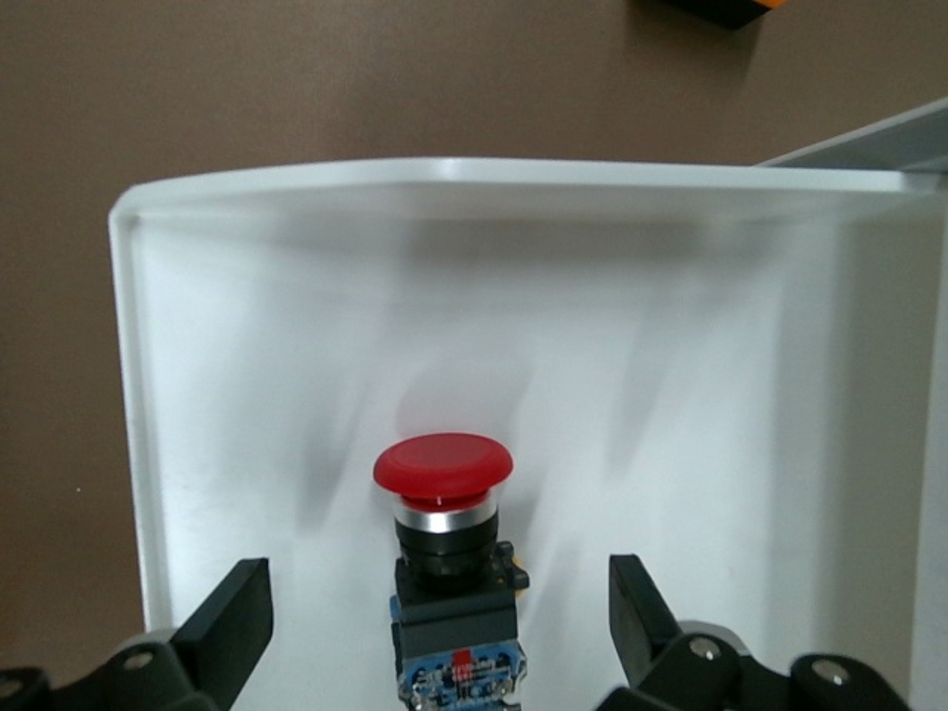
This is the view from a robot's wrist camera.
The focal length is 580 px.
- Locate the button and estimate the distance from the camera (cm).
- (446, 571), 16 centimeters
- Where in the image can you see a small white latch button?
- not in frame
